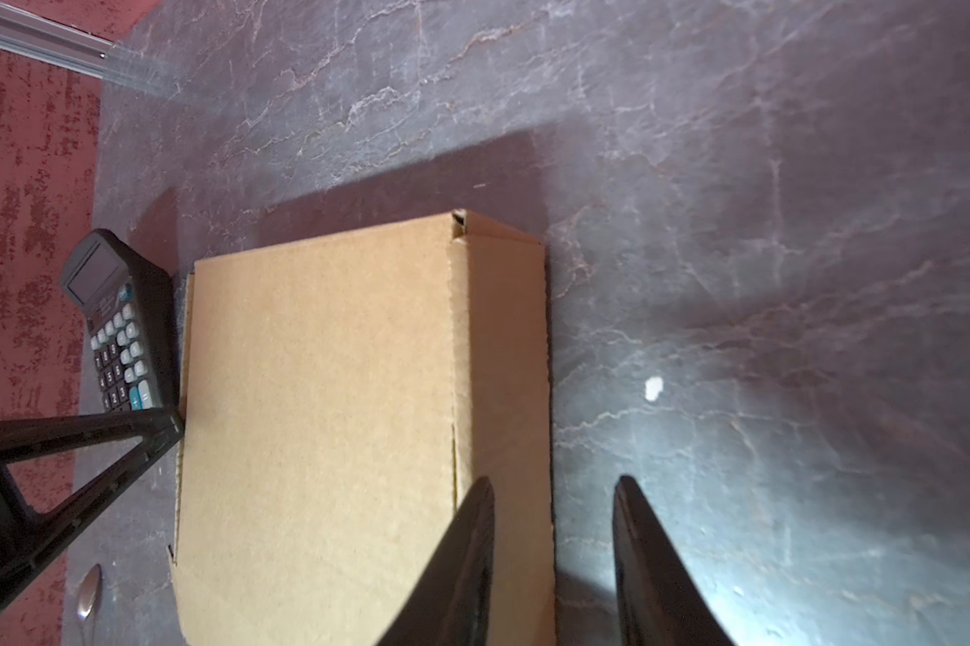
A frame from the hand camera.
The side of the image the black calculator located at x=120, y=289 must move toward to reach the box located at x=367, y=370 is the right.
the box located at x=367, y=370 is the destination; in depth from the camera, the black calculator located at x=120, y=289 goes closer
